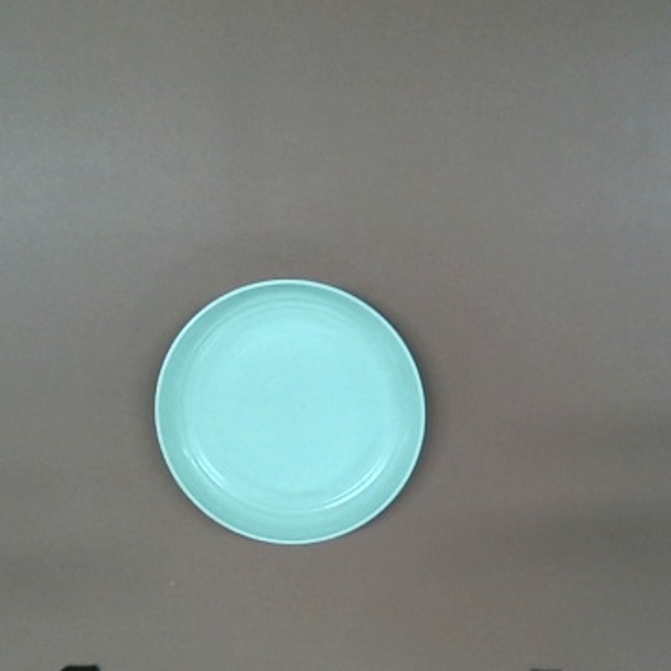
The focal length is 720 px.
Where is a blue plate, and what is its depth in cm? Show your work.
Location: (287, 401)
Endpoints: (155, 411), (424, 411)
Apparent size = 424 - 155 = 269 px
Actual size ≈ 19.9 cm
Depth = focal length * actual size / apparent size = 720 * 19.9 / 269 = 53.3 cm
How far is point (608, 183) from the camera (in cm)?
52.3
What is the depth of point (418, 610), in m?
0.594
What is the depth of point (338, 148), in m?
0.516
